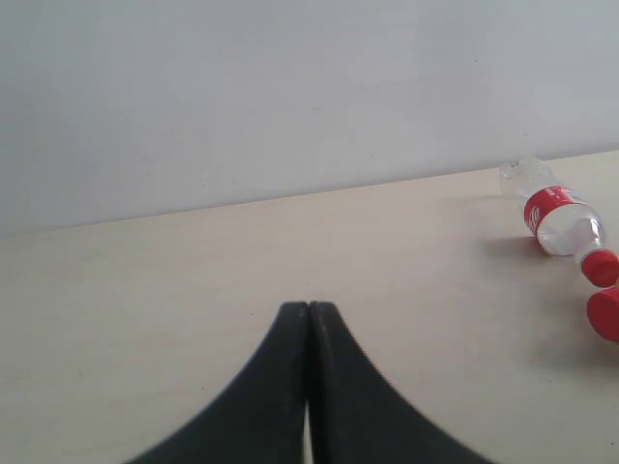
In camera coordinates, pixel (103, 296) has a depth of 512 mm.
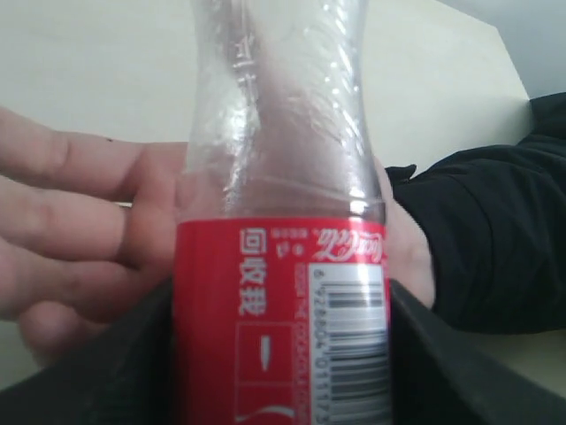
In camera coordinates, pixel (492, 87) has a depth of 539 mm.
